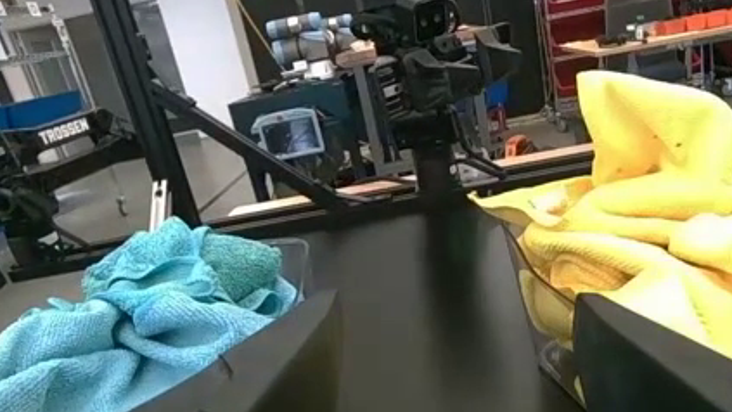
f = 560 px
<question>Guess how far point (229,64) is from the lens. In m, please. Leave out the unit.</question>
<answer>4.78</answer>
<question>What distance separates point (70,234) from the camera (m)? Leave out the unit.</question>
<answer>0.87</answer>
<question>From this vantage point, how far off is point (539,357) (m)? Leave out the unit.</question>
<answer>0.39</answer>
